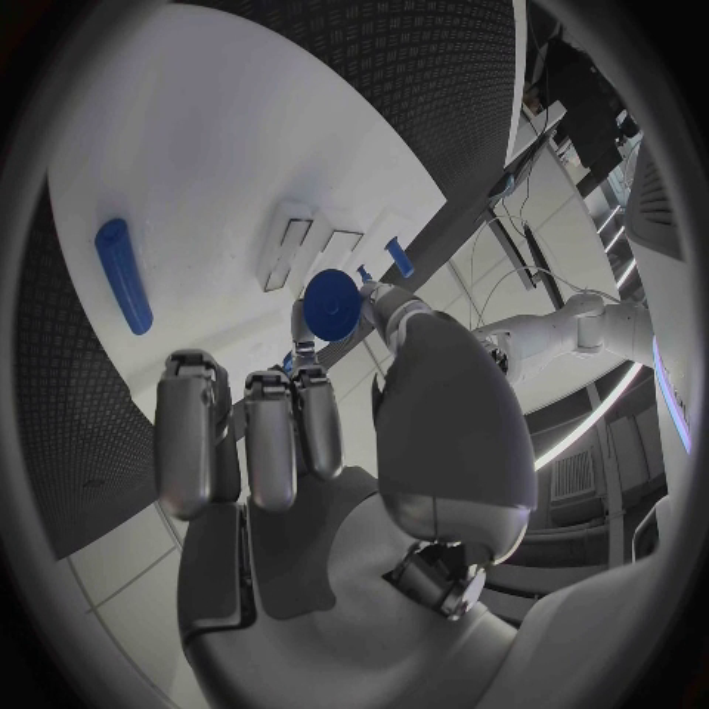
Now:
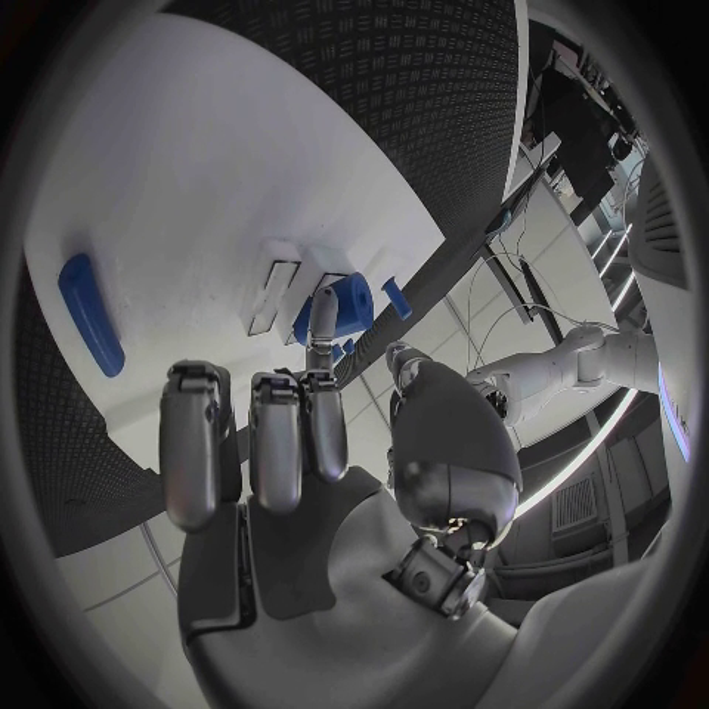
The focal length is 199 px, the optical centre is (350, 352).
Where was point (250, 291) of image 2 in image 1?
[266, 249]
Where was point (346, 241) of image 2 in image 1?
[352, 202]
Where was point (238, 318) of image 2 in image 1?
[254, 276]
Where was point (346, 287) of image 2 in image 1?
moved
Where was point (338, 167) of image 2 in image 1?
[346, 135]
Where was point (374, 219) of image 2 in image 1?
[378, 181]
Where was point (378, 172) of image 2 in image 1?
[382, 138]
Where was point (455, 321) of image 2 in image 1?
[458, 285]
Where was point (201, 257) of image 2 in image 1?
[224, 219]
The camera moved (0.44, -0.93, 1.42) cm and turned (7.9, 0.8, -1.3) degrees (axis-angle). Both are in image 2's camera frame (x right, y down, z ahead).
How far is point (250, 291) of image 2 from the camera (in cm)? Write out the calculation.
Same point in image 1: (266, 249)
Lens distortion: too large to triangulate
Depth by eye ≈ 10.8 cm
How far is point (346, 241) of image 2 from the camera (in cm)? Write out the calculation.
Same point in image 1: (352, 202)
Lens distortion: too large to triangulate
Depth by eye ≈ 13.8 cm
